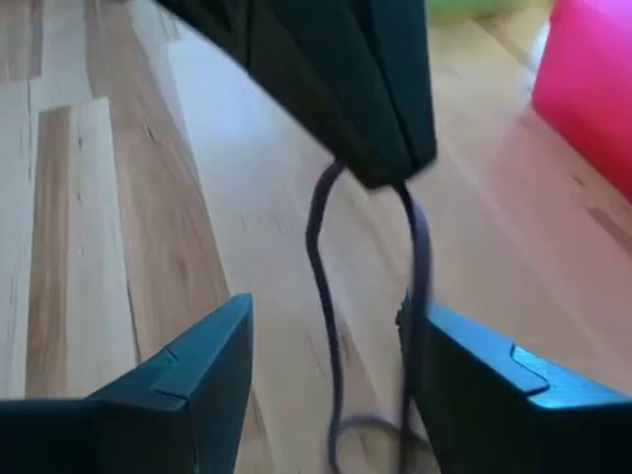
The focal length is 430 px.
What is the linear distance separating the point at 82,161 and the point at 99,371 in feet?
0.421

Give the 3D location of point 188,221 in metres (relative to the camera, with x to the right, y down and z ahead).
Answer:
(-0.064, -0.008, 0.212)

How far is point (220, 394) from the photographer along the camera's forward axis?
70 mm

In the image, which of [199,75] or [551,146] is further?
[199,75]

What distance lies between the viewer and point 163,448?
0.153 ft

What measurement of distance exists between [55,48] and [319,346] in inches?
11.77

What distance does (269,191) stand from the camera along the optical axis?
0.224 m

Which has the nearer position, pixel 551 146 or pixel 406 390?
pixel 406 390

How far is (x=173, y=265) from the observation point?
0.647 ft

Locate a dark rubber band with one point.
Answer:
(321,278)

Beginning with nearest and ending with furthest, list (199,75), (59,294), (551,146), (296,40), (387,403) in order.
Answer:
(296,40)
(387,403)
(59,294)
(551,146)
(199,75)

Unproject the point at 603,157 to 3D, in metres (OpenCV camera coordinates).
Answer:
(0.147, -0.041, 0.226)

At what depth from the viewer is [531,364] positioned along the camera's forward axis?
70 millimetres

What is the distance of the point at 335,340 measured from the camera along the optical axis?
0.177 meters

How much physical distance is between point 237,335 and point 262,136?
0.187 metres

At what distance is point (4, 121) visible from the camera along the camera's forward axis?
0.256 metres

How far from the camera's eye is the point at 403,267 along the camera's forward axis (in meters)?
0.198

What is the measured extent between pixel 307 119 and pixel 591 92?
0.206 meters
